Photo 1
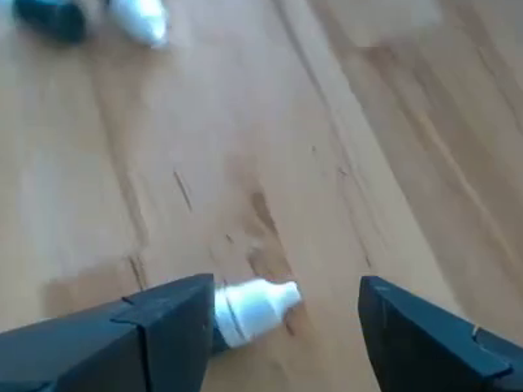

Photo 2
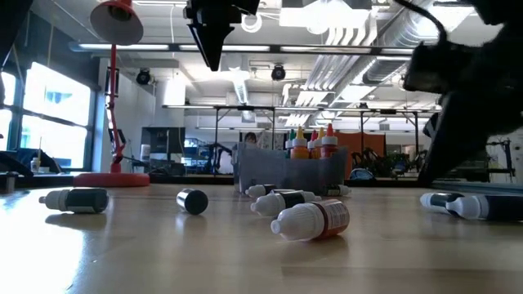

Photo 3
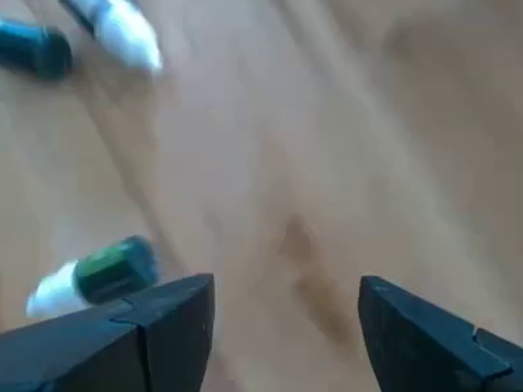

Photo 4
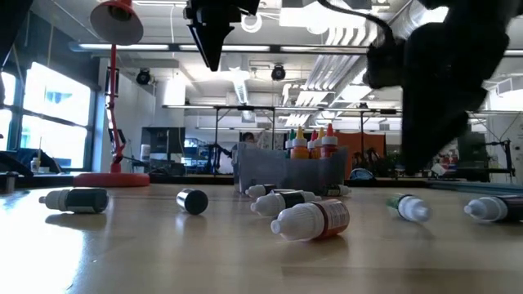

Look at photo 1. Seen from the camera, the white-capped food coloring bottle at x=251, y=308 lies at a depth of 12.9 cm.
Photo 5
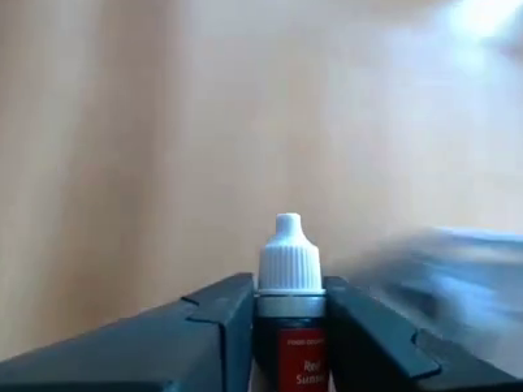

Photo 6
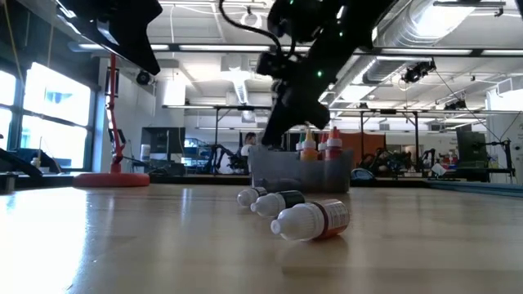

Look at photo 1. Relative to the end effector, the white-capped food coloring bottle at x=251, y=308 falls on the left.
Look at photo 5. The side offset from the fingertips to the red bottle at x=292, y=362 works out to 0.2 cm to the left.
